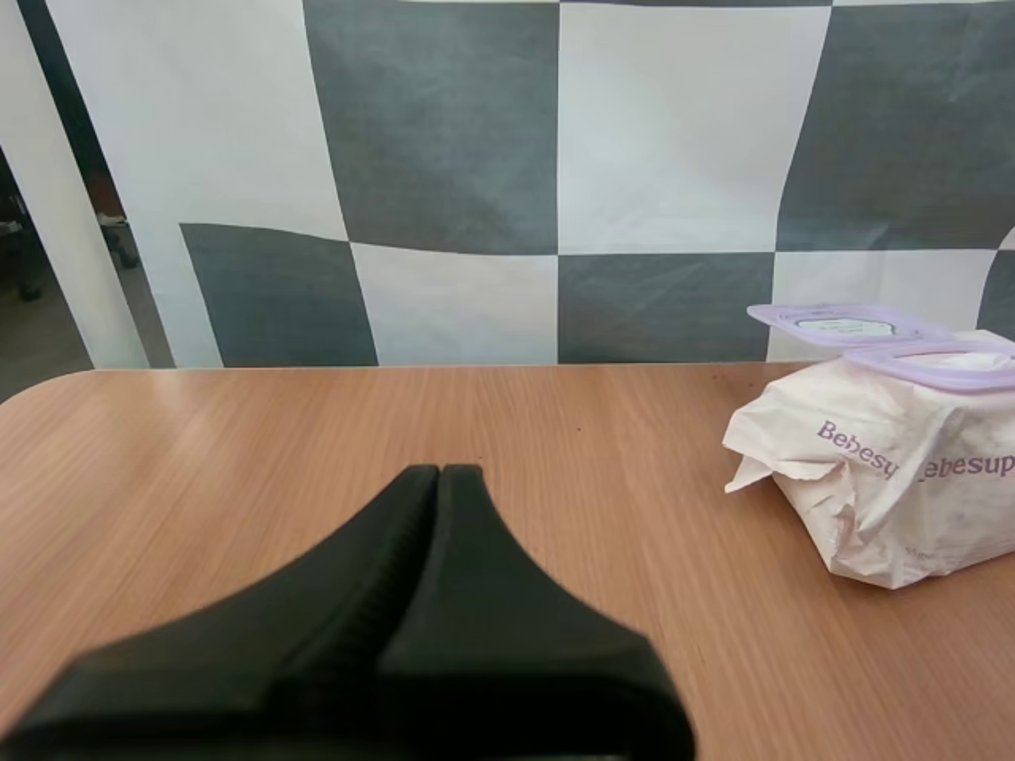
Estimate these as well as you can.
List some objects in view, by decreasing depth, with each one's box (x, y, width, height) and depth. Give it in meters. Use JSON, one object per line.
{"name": "checkered fabric backdrop", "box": [49, 0, 966, 366], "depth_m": 0.435}
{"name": "white wet wipes pack", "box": [723, 339, 292, 249], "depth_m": 0.244}

